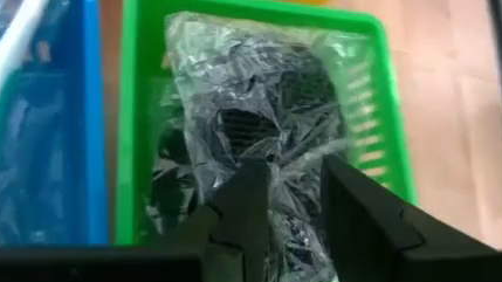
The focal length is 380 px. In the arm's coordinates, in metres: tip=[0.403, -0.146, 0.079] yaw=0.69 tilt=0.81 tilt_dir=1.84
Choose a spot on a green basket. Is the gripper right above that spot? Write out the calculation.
Green basket: at (260, 139)
Going straight down, the gripper lands at: (212, 200)
Error right in the image ≈ 0.007 m
Error up in the image ≈ 0.019 m
Image right, in the arm's axes = (cos(yaw), sin(yaw)) = (cos(0.69), sin(0.69)) = (0.771, 0.637)
Image up, in the arm's axes = (-sin(yaw), cos(yaw)) = (-0.637, 0.771)
Move = error right × image right + error up × image up = 0.007 × (0.771, 0.637) + 0.019 × (-0.637, 0.771) = (-0.007, 0.019) m
Goal = tip + move = (0.403, -0.146) + (-0.007, 0.019) = (0.396, -0.127) m
Distance to move = √((-0.007)² + 0.019²) = 0.02025 m
Lined up (within 0.02 m)? 0.02025 ≥ 0.02, so no
